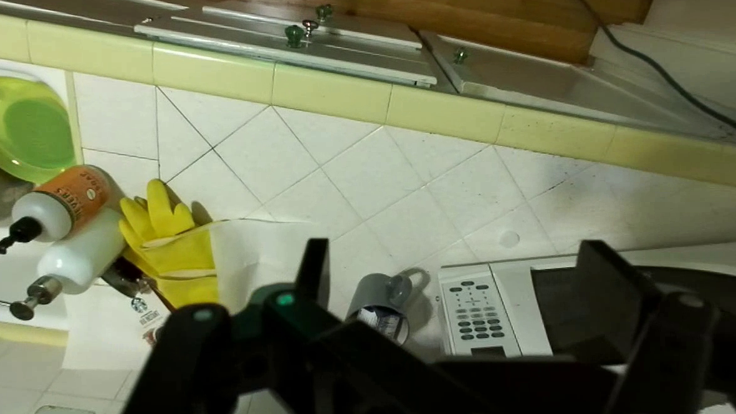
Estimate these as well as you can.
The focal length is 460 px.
Which one is farther, camera-wise: the surface at x=468, y=86 or the surface at x=313, y=29?

surface at x=313, y=29

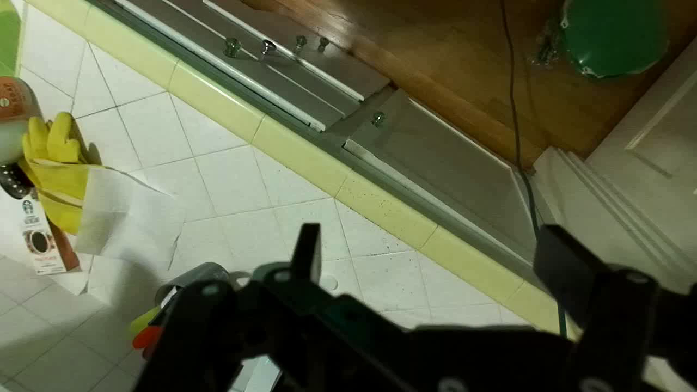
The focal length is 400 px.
Which one is farther, camera-wise: the surface at x=305, y=207 or the surface at x=469, y=48?

surface at x=469, y=48

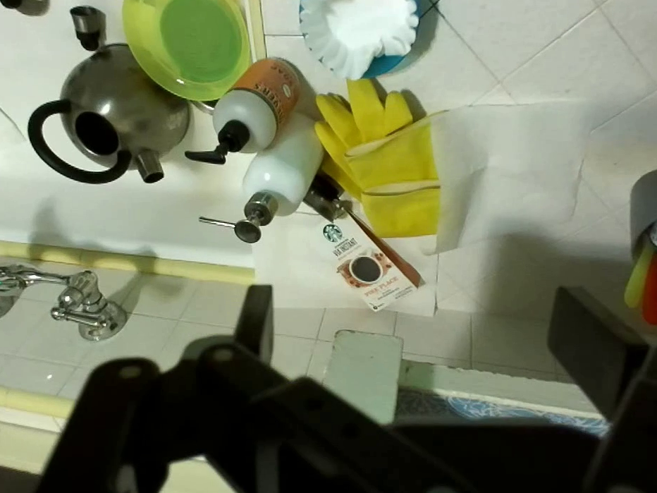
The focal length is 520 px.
Which one is farther, camera-wise: the surface at x=541, y=346 or the surface at x=573, y=125?

surface at x=541, y=346

